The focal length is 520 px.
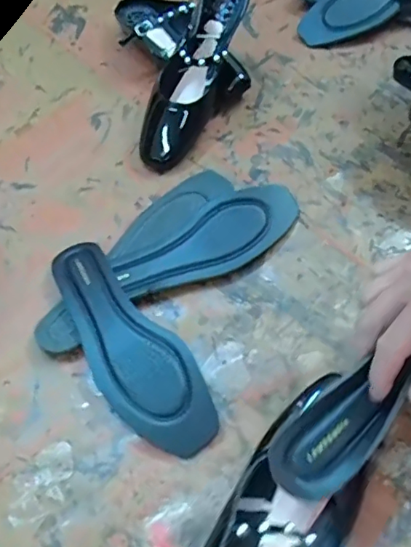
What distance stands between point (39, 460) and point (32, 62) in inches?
21.38

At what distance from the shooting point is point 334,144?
0.578 meters

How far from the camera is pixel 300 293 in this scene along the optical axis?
0.494 metres

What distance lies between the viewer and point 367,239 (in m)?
0.508

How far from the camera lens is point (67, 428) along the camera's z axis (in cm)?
45.7

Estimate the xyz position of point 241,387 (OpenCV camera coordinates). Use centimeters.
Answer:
(3.2, 9.8, 45.8)

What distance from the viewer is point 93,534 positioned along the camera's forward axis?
0.413m

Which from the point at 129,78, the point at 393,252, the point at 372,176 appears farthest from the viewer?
the point at 129,78

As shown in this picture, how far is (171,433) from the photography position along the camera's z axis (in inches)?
17.37

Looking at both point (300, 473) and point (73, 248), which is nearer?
point (300, 473)

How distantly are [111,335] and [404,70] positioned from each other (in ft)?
1.245

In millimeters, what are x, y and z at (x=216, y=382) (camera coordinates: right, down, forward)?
(10, 94, 463)

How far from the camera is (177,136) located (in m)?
0.587

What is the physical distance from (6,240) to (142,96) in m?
0.244

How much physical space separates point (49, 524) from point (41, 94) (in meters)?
0.529

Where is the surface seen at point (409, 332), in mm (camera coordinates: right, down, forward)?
(130, 37, 328)

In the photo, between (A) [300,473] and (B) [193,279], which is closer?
(A) [300,473]

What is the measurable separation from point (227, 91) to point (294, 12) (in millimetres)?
212

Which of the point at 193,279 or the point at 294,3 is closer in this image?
the point at 193,279

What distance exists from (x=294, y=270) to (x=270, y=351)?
8.6cm

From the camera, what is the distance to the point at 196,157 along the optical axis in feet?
1.952

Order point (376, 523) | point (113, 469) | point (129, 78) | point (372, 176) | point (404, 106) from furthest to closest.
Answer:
point (129, 78), point (404, 106), point (372, 176), point (113, 469), point (376, 523)

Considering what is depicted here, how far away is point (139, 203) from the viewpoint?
57.4cm
